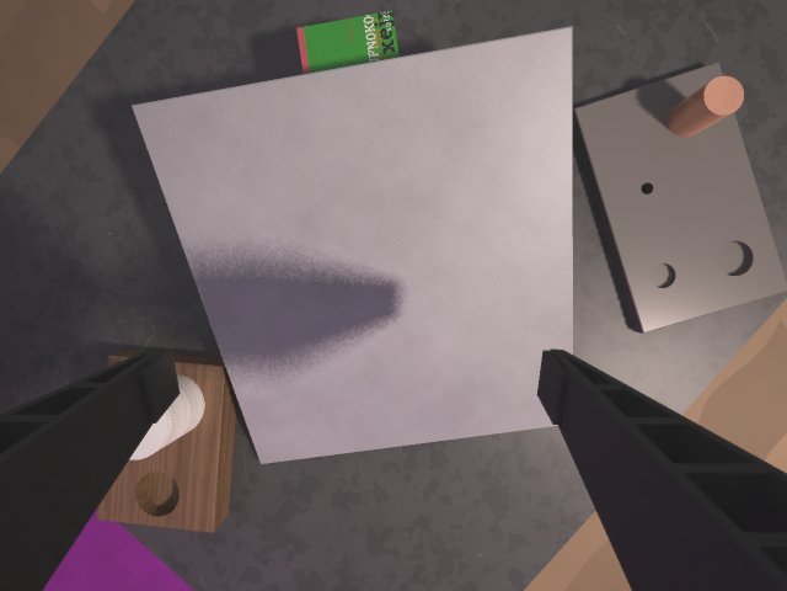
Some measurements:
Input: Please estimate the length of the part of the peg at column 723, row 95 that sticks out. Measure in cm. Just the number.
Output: 3
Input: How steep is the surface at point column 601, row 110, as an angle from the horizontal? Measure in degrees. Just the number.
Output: 0
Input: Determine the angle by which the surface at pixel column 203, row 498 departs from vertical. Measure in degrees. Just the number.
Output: 90
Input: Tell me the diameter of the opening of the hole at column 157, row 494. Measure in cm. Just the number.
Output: 2
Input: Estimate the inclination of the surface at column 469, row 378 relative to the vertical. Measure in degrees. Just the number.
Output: 67
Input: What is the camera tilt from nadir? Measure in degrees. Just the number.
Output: 3
